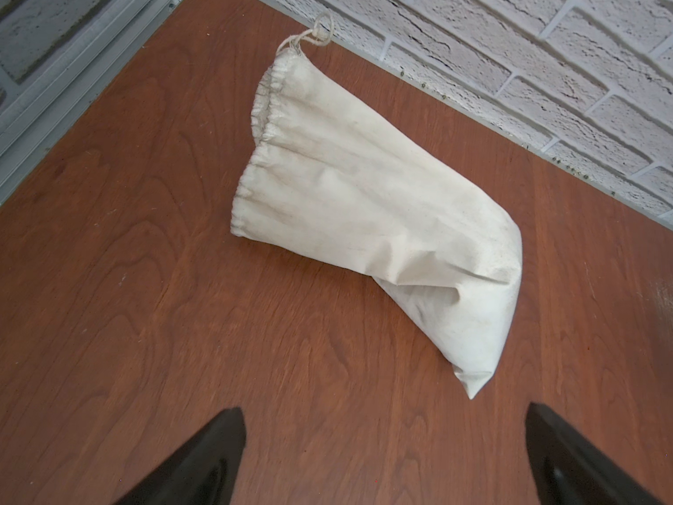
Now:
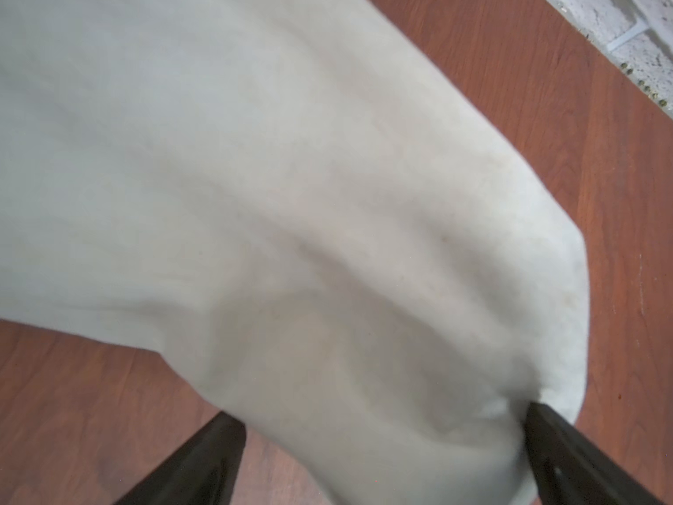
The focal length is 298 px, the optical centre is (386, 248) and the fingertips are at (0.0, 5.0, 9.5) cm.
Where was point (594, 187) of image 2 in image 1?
[545, 224]
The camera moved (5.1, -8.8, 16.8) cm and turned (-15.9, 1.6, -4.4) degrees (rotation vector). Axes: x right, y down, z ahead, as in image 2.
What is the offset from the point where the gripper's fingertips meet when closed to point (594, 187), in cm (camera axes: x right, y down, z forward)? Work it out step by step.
In image 1: (545, 224)
Lens distortion: small
With the camera's turn undone = (545, 224) rotated by (15.9, -1.6, 4.4) degrees = (548, 151)
Shift in x = 548 - 594 = -46 px
Pixels from centre = 548 - 386 = 162 px
Depth = (focal length · move right - pixels from centre · move ahead) / shift = (298 · 5.1 - 162 · 16.8) / (-46) = (1519.8 - 2721.6) / (-46) = -1201.8 / (-46) = 26.1 cm
Right of the camera ≈ 18.3 cm
Down from the camera ≈ -5.0 cm
Offset = (right, down, depth) - fingertips = (18.3, -5.0, 26.1) - (0.0, 5.0, 9.5) = (18.3, -10.0, 16.6) cm
Would closing now pinch that exact spot? no
